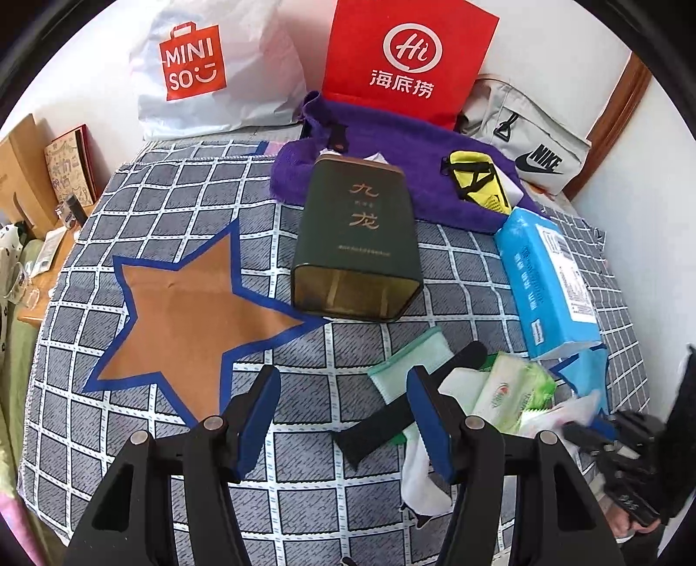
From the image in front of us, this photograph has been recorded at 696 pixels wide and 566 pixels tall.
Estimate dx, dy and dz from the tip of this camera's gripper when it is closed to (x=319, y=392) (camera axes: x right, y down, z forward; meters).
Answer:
(-0.016, 0.025, 0.040)

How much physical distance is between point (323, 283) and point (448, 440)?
116 millimetres

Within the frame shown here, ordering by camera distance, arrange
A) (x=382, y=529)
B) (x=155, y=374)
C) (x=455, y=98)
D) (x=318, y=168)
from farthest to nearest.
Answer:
(x=455, y=98), (x=318, y=168), (x=155, y=374), (x=382, y=529)

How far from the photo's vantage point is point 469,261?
0.256 metres

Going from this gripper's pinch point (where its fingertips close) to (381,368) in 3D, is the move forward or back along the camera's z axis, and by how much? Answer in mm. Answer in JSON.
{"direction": "forward", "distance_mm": 48}

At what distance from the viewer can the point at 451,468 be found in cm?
6.1

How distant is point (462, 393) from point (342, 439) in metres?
0.084

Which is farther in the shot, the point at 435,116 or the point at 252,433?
the point at 435,116

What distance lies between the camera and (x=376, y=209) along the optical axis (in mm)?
174

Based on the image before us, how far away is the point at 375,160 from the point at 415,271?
0.206m

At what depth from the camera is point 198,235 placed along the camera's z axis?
0.212m

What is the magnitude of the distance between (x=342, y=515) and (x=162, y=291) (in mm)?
212

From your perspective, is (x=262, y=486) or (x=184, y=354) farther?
(x=184, y=354)

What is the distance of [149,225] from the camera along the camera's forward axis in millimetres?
206

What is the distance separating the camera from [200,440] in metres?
0.063

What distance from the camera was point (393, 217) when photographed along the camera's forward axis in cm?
17.3

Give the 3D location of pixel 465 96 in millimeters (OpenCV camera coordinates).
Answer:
(196, -331, 300)

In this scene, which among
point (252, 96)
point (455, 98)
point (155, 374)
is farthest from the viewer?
point (455, 98)

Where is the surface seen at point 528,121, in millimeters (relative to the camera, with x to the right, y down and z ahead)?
(332, -326, 311)

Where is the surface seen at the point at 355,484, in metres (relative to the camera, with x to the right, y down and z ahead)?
(0.007, 0.118, 0.145)

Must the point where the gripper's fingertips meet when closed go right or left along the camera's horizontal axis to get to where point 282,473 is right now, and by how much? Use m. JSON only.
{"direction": "left", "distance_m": 0.038}

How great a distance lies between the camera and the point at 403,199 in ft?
0.614

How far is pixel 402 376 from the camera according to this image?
17.9 cm

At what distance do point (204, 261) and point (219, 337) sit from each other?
0.229ft

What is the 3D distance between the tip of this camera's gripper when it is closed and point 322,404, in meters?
0.050

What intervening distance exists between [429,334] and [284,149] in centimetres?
20.9
